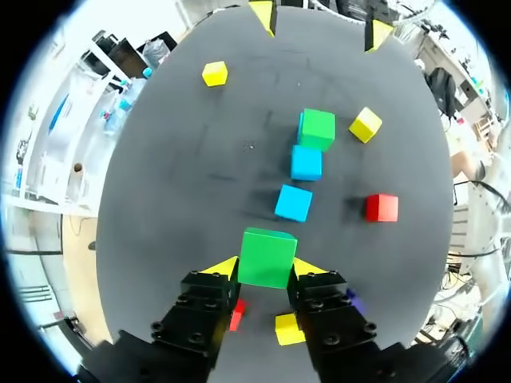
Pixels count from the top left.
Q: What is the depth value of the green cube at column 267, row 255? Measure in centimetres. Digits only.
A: 8.8
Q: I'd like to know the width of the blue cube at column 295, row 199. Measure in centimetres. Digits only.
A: 3.1
